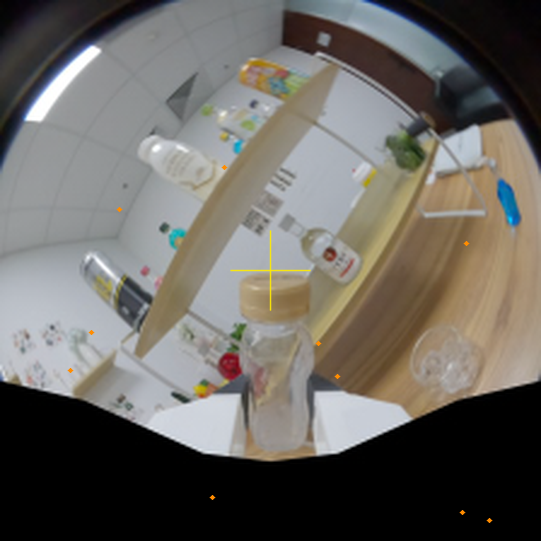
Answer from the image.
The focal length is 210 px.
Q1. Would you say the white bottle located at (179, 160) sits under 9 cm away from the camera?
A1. no

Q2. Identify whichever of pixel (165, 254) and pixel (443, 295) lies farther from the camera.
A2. pixel (165, 254)

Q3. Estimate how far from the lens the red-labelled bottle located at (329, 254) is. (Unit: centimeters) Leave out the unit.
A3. 21.0

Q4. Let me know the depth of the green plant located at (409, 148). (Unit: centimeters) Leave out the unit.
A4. 17.9

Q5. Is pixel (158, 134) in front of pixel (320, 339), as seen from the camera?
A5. no

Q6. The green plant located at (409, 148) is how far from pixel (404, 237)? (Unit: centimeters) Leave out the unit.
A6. 29.9

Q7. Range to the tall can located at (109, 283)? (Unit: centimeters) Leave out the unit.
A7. 21.7

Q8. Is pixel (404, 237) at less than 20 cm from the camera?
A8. no

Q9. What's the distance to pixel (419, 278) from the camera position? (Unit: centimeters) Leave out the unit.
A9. 31.5

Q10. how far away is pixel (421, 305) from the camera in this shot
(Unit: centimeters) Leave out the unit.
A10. 27.7

